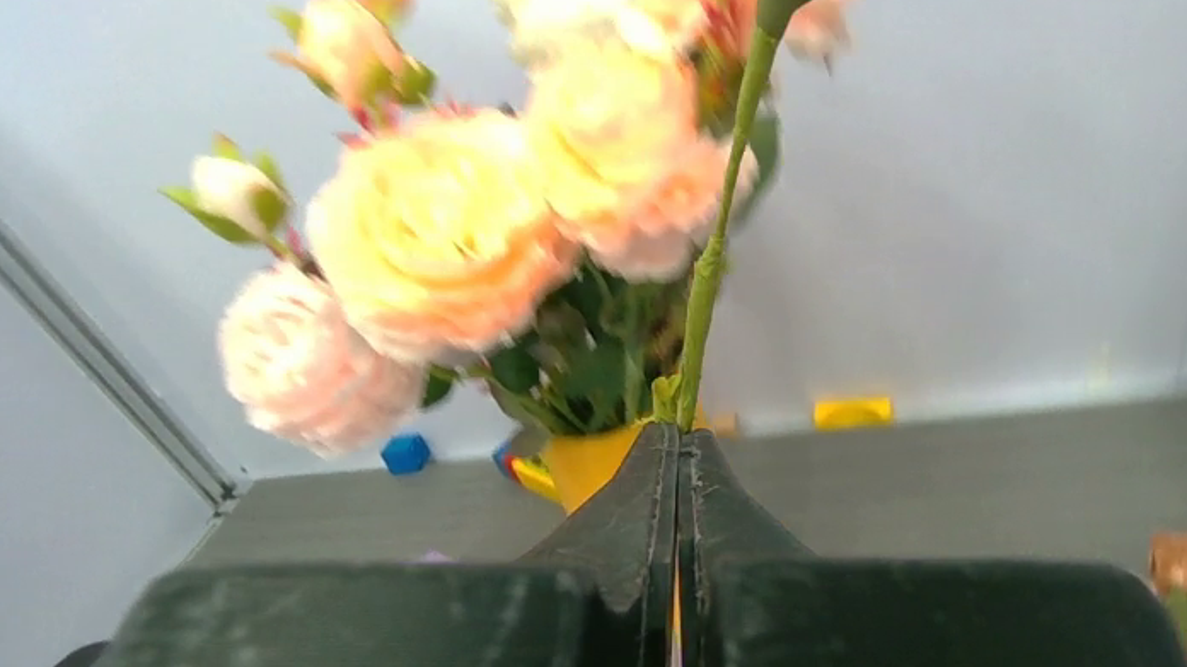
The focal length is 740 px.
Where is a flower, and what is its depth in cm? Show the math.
Location: (324, 391)
Endpoints: (230, 303), (382, 436)
Size in the image = sqrt((382 - 230)^2 + (436 - 303)^2) = 202 px
Real size: about 7.2 cm
Depth = focal length * real size / size in the image = 740 * 7.2 / 202 = 26.4 cm
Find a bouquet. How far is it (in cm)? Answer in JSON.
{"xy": [510, 227], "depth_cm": 22.4}
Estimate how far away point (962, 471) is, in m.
0.645
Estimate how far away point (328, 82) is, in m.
0.212
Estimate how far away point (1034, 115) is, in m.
0.559
